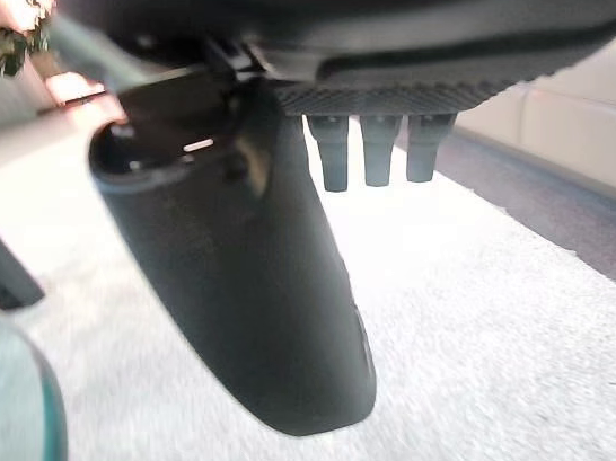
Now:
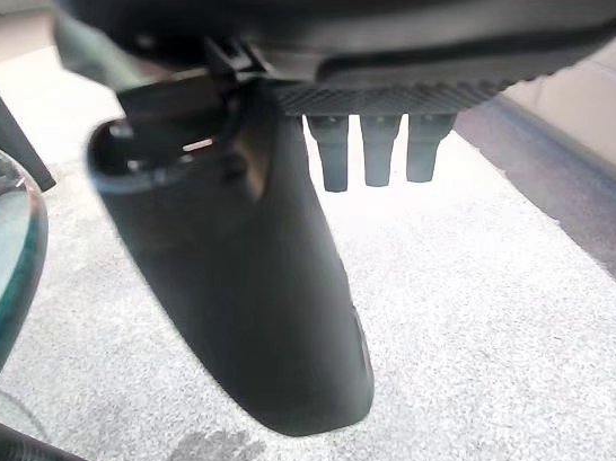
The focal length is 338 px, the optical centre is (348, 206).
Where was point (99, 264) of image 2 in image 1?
[101, 381]
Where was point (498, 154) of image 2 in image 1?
[494, 192]
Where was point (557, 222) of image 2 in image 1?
[574, 253]
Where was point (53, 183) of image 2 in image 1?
[44, 294]
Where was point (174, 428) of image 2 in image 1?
out of view
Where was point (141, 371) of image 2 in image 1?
out of view
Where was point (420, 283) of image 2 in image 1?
[453, 345]
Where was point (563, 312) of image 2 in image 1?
[611, 353]
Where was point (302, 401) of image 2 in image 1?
on the gripper
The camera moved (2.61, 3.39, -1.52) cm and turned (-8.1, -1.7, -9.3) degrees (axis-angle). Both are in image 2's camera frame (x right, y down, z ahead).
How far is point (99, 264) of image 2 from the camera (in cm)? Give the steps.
Match in image 1: (101, 381)
Lens distortion: small
Corrected for the turn = (101, 381) rotated by (8.1, 1.7, 9.3) degrees = (109, 284)
Disparity in y = 284 - 264 = 20 px
Pixels from centre = 284 - 206 = 78 px
Depth = (focal length × move down - pixels from centre × move ahead) / disparity = (338 × 3.39 - 78 × (-1.52)) / 20 = (1145.82 - (-118.56)) / 20 = 1264.38 / 20 = 63.2 cm
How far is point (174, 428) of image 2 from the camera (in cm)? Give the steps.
Match in image 1: out of view, so can't triangulate
Estimated depth ≈ 40.4 cm
